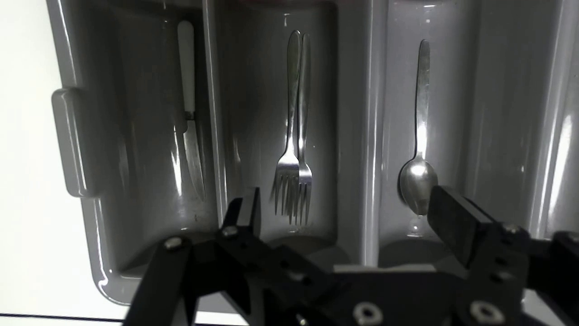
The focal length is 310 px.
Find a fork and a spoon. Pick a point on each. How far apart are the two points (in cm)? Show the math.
Fork: pixel (288, 164), depth ≈ 34.7 cm
Spoon: pixel (419, 179), depth ≈ 33.1 cm
Gap in the image plane ≈ 14.0 cm
Depth gap = 34.7 - 33.1 = 1.6 cm
Straight-line distance = √(gap in the image plane² + depth gap²) = √(14.0² + 1.6²) = 14.1 cm
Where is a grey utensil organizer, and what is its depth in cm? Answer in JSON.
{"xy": [503, 150], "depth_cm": 28.3}
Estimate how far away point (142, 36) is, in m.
0.320
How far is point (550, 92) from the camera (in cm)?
22.6
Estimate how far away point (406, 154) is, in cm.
33.2
